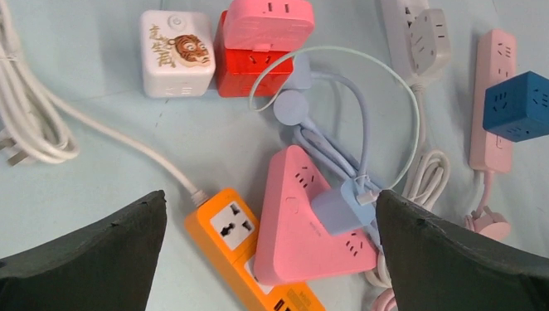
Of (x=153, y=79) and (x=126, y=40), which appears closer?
(x=153, y=79)

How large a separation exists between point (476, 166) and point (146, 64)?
41.1 centimetres

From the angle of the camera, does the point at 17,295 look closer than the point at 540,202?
Yes

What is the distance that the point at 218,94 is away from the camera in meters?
0.379

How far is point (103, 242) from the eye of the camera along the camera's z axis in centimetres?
9.4

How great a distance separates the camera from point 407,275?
115 mm

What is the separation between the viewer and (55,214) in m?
0.312

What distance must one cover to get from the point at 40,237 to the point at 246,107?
0.742 feet

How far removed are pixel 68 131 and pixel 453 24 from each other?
0.509m

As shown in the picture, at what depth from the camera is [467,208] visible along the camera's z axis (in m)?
0.453

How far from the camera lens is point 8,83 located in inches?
11.44

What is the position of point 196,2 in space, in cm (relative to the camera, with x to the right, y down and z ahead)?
(-8.6, -17.0, 39.2)

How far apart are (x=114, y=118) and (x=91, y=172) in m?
0.056

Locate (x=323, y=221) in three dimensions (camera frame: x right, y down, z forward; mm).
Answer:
(47, 63, 338)

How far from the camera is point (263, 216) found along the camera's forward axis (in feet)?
1.102

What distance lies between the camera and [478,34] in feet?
1.708

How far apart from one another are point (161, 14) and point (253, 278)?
237 millimetres

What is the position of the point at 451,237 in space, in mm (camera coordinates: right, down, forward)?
(46, 21, 93)

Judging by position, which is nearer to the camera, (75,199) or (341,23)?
(75,199)

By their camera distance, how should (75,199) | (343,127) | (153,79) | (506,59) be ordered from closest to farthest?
(153,79) → (75,199) → (343,127) → (506,59)

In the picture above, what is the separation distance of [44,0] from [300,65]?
0.262 meters

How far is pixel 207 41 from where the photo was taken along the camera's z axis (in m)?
0.296

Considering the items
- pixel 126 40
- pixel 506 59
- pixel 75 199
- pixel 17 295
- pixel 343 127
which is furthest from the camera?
pixel 506 59
